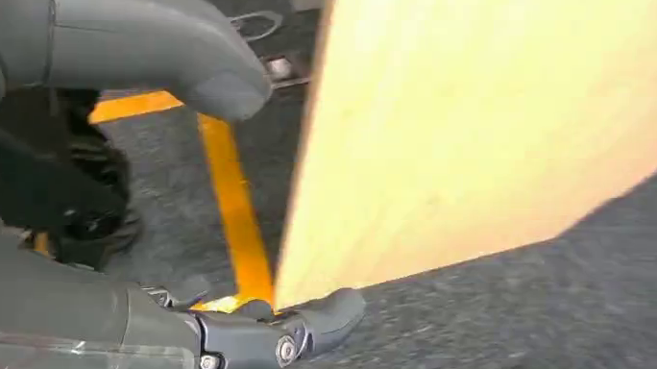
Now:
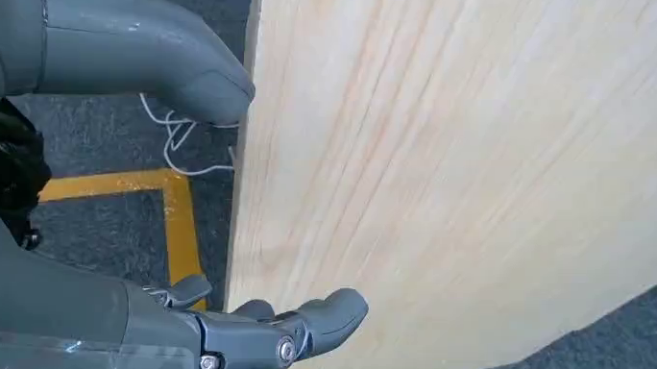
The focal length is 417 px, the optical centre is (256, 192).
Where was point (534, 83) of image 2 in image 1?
out of view
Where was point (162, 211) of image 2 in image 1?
[199, 127]
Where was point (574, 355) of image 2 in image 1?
[610, 225]
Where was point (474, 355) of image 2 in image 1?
[515, 227]
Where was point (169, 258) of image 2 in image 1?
[211, 169]
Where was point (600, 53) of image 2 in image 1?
out of view
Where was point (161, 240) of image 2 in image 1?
[201, 153]
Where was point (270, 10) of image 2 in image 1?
out of view
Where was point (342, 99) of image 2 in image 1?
out of view
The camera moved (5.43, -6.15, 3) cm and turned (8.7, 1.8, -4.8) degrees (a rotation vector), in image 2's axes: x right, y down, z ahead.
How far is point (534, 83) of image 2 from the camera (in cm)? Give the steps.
In image 1: out of view, so can't triangulate
Depth by eye ~ 21.6 cm
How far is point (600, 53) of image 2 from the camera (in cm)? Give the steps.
In image 1: out of view, so can't triangulate
Depth by eye ~ 21.0 cm
